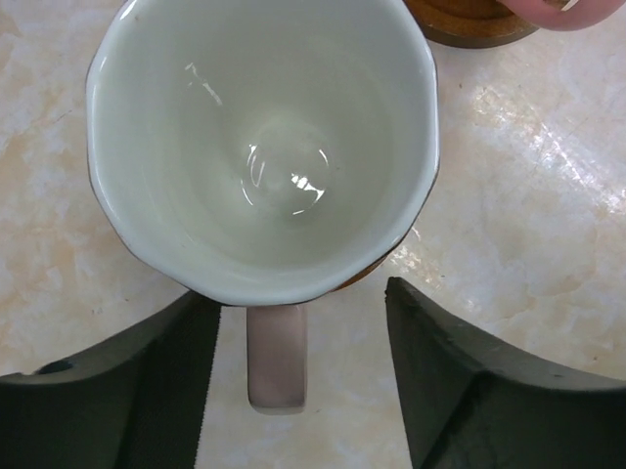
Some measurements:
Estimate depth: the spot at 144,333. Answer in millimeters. about 93 millimeters
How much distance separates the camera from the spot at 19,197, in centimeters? about 22.3 centimeters
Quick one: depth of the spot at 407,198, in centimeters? about 9.2 centimeters
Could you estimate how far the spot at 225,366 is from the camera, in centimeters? about 21.7 centimeters
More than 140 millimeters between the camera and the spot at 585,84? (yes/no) yes
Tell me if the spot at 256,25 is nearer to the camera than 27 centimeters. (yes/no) yes
